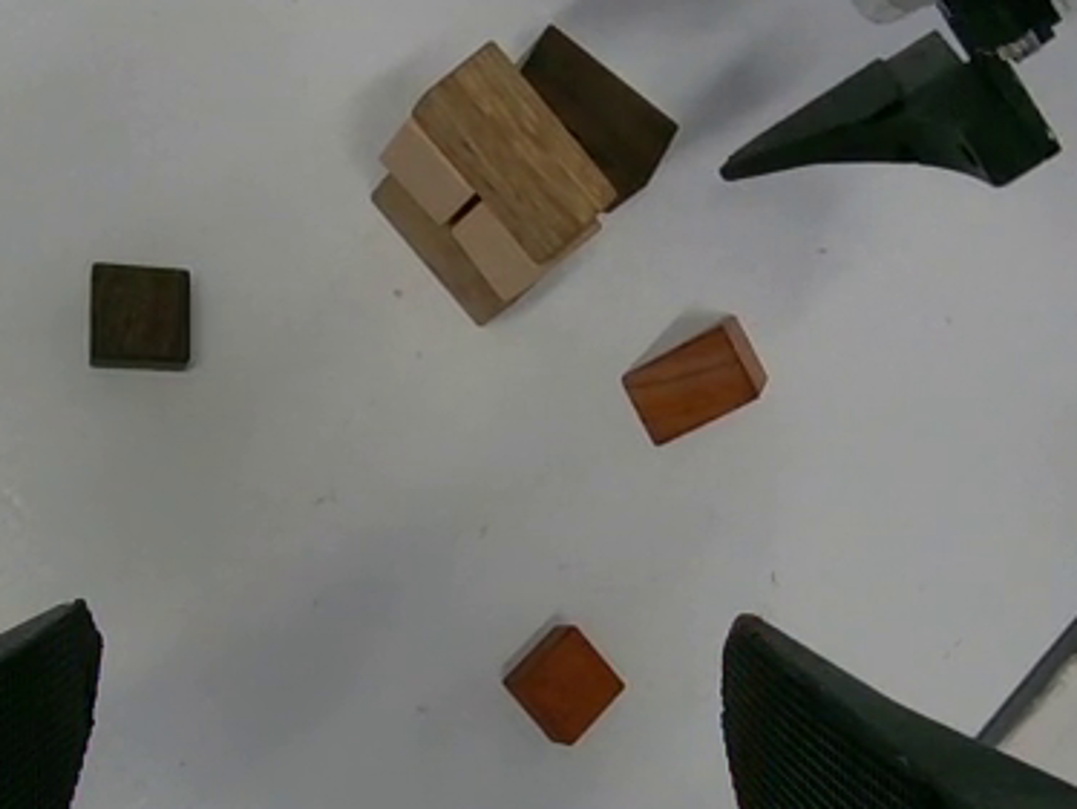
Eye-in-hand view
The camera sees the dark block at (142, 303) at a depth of 34.8cm.
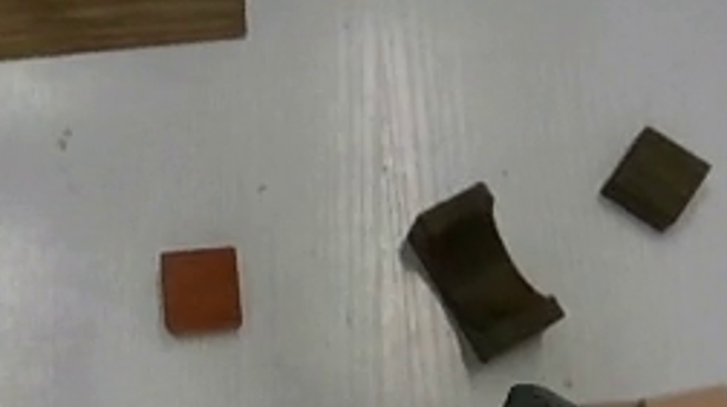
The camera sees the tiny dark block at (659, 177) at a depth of 44.3cm.
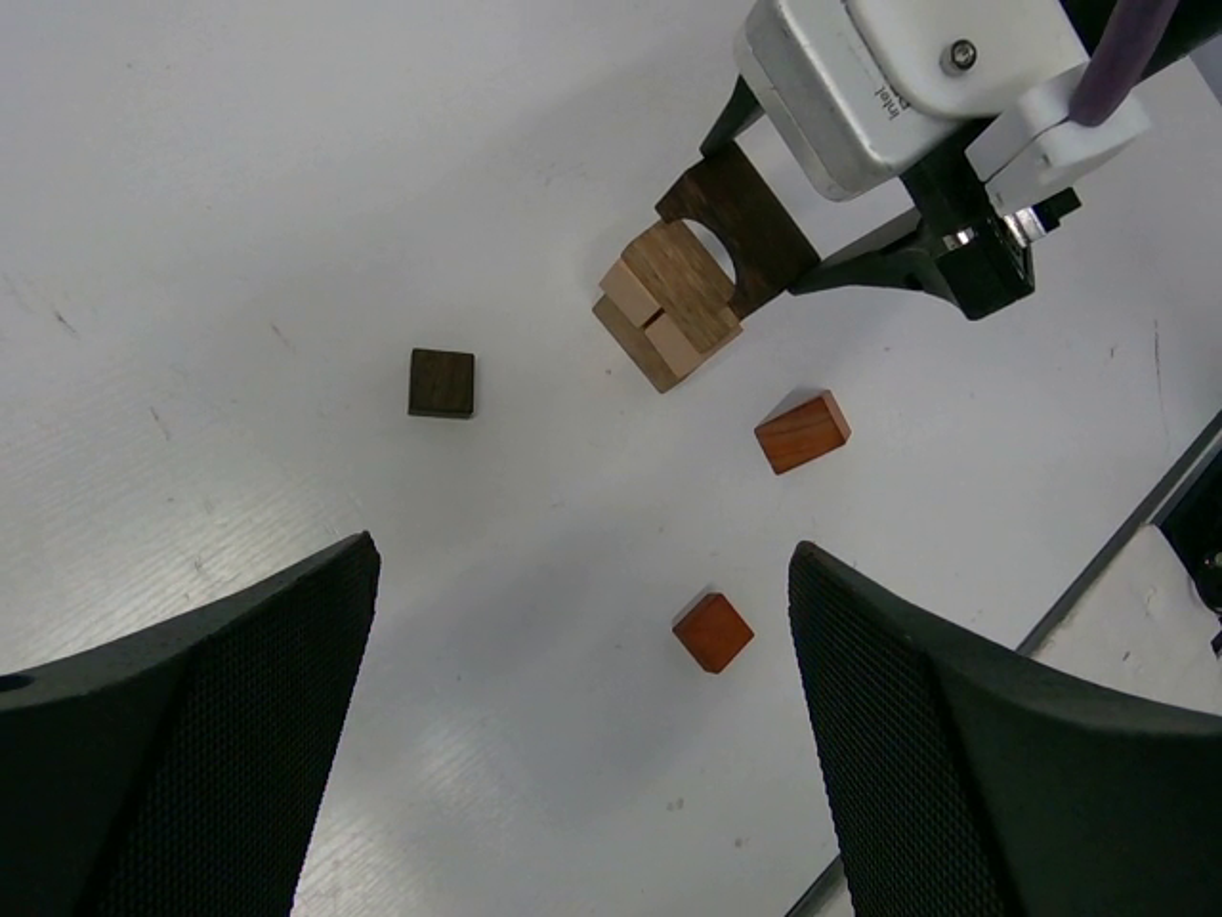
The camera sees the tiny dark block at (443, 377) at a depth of 35.7cm.
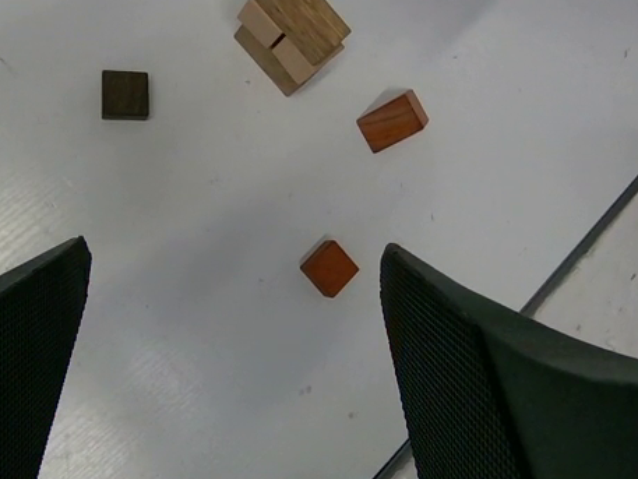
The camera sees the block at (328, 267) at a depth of 38.8cm.
